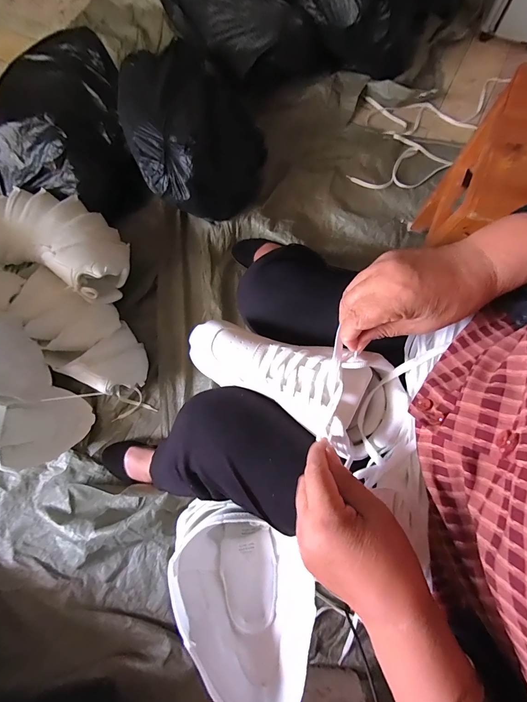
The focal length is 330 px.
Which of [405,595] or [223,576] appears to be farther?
[223,576]

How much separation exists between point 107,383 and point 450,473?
685 millimetres

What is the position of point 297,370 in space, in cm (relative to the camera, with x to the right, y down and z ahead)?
(3.4, 1.9, 33.0)

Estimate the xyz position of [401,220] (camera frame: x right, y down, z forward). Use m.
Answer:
(0.389, -0.369, 0.917)

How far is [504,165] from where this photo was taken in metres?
0.43

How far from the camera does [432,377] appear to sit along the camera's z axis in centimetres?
30.7

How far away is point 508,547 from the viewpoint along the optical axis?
186mm

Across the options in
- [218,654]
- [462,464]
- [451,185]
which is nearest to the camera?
[462,464]

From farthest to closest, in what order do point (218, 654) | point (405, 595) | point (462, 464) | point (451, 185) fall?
point (451, 185) → point (218, 654) → point (462, 464) → point (405, 595)

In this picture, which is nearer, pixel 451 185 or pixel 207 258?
pixel 451 185

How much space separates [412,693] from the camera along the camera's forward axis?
0.21 meters

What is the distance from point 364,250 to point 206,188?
0.43 meters

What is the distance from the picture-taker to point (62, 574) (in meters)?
0.75

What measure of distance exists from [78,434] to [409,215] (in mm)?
1037

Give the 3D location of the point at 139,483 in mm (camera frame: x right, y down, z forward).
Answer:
(-270, 291, 727)

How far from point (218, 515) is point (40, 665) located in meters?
0.66

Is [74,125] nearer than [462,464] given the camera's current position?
No

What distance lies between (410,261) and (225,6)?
105.4 cm

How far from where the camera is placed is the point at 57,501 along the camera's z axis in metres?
0.78

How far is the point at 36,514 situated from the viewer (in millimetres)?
788

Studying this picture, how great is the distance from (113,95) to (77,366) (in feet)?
2.21

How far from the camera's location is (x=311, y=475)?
0.874 ft

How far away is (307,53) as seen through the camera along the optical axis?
0.89 metres
